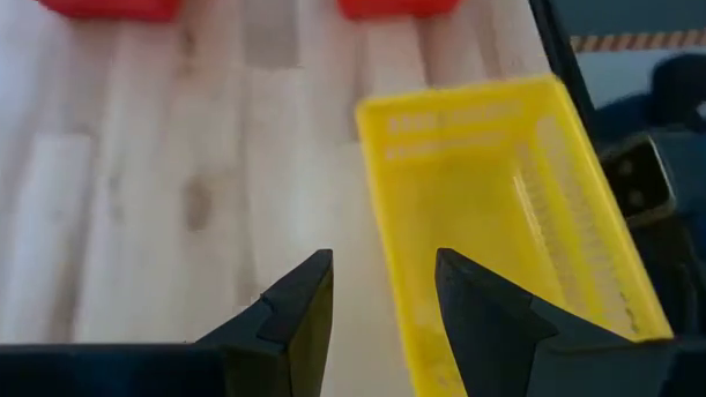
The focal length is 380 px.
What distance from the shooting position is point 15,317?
0.211 m

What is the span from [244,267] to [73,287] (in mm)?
100

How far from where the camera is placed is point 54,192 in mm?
238

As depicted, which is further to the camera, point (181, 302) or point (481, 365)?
point (181, 302)

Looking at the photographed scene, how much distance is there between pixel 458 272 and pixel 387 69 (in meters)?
0.215

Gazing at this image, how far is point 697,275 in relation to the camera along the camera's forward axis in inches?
7.28

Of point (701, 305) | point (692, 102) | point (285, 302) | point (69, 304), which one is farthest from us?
point (692, 102)

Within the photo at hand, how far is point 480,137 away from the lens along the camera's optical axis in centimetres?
23.1

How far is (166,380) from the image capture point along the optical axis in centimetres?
3.5

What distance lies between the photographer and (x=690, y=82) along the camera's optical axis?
0.882 feet

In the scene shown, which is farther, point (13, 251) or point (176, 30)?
point (176, 30)

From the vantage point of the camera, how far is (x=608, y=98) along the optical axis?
26.3 centimetres

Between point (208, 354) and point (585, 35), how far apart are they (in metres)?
0.342

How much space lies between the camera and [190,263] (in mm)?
222

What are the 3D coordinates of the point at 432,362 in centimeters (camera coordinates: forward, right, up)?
(20.4, 4.4, -9.1)

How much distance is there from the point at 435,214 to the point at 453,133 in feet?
0.166

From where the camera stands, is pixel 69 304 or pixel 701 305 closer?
pixel 701 305

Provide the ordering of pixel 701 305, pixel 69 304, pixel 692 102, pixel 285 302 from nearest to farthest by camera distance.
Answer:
pixel 285 302 → pixel 701 305 → pixel 69 304 → pixel 692 102

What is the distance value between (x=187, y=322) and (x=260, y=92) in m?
0.157

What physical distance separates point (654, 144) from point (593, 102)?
0.081 metres

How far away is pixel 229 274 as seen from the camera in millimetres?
220

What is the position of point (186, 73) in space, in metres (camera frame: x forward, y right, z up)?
(0.270, -0.120, 0.090)

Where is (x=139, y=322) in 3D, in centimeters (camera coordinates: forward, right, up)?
(21.0, -12.1, -7.1)
